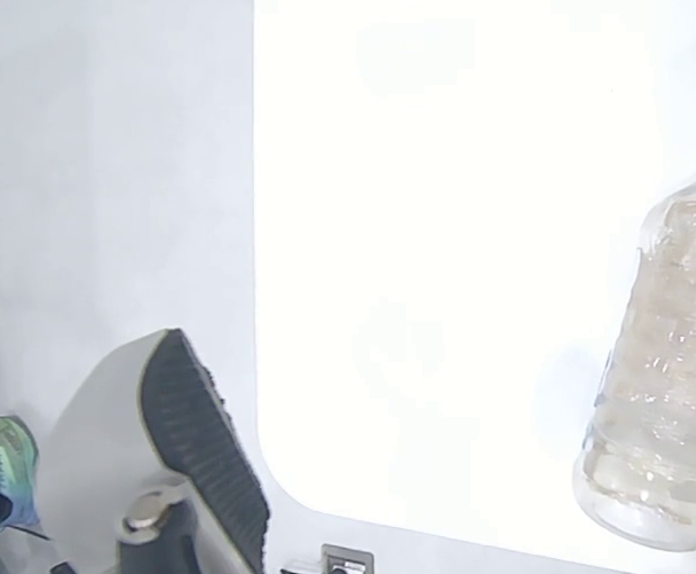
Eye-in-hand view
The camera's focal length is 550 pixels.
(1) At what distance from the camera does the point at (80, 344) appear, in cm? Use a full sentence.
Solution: In this image, the depth of the point at (80, 344) is roughly 139.0 cm.
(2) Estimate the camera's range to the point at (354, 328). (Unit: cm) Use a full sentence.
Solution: Seen from the camera, the point at (354, 328) lies at a depth of 32.6 cm.
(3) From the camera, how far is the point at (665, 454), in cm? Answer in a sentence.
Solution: The distance between the camera and the point at (665, 454) comes out to 18.4 cm.
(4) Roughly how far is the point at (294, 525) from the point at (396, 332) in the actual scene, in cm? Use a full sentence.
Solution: The actual distance between the point at (294, 525) and the point at (396, 332) is close to 91.6 cm.
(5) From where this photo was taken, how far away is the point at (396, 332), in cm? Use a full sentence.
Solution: From the viewpoint of this photo, the point at (396, 332) is 31.2 cm away.
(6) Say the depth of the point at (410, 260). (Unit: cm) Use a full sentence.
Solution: The photo places the point at (410, 260) at a depth of 30.7 cm.
